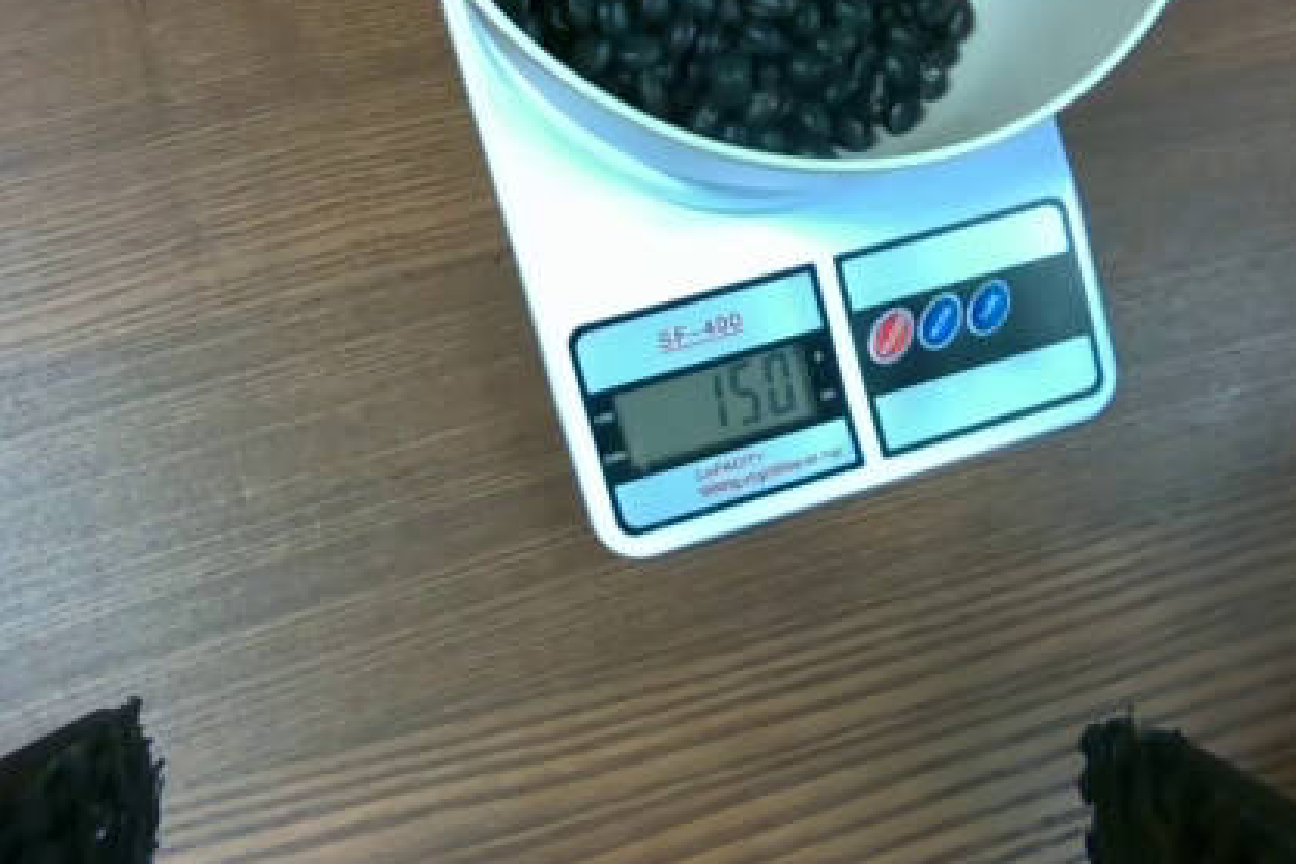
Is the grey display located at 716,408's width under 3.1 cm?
Yes
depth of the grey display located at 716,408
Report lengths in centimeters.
26.2
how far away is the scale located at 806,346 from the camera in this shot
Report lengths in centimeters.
26.5
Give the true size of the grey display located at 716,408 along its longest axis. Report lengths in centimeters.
5.1
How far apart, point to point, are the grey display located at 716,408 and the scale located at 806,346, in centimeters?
2.9
